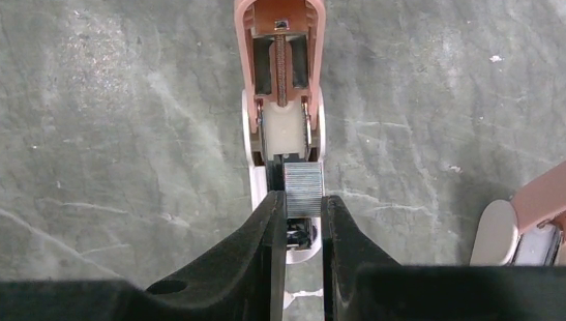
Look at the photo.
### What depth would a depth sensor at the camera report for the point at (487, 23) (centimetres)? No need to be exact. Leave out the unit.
17

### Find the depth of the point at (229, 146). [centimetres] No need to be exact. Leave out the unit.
17

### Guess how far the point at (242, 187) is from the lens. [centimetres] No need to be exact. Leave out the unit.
18

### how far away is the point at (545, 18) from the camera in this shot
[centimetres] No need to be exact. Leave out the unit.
17

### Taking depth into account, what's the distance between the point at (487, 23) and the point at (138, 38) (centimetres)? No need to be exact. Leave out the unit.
14

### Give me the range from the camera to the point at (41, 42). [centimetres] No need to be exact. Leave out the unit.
17

